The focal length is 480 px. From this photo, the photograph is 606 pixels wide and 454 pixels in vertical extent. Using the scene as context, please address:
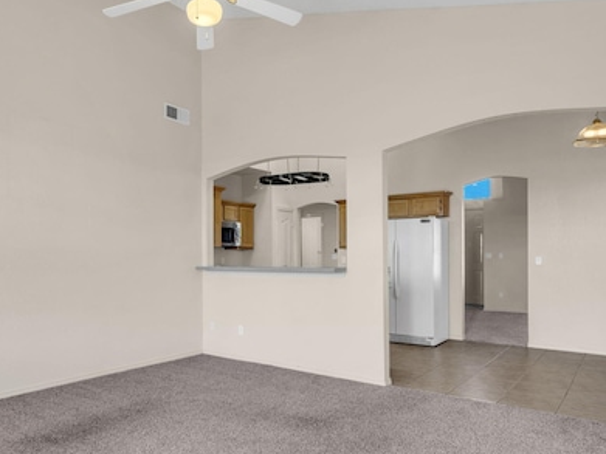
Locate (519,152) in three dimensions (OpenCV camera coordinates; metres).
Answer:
(2.92, -0.99, 6.92)

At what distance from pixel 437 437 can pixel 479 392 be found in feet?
4.37

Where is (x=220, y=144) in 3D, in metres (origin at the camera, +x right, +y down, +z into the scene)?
(-0.99, -0.96, 5.72)

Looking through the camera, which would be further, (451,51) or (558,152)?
(558,152)

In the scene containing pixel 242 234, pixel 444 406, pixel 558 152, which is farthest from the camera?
pixel 242 234

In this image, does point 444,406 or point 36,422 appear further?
point 444,406

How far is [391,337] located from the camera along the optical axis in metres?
7.09

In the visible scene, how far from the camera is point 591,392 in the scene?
14.5 feet

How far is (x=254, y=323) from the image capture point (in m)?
5.39

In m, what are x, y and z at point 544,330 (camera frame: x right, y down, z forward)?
(3.14, 1.38, 6.52)

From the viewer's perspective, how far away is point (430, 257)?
6753 millimetres

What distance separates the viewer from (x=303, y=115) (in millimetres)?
5159

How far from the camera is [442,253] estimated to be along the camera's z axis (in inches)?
273

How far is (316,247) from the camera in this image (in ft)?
38.7

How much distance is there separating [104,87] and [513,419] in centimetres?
469

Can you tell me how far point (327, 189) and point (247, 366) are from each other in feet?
17.2

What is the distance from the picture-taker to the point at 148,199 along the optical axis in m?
5.18

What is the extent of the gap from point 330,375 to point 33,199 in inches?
129

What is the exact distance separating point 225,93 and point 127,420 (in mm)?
3824

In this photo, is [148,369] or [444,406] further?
[148,369]

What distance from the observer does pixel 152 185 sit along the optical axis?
5.24 meters

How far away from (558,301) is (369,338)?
10.6 feet

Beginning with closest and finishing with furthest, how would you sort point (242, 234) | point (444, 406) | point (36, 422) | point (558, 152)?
point (36, 422), point (444, 406), point (558, 152), point (242, 234)
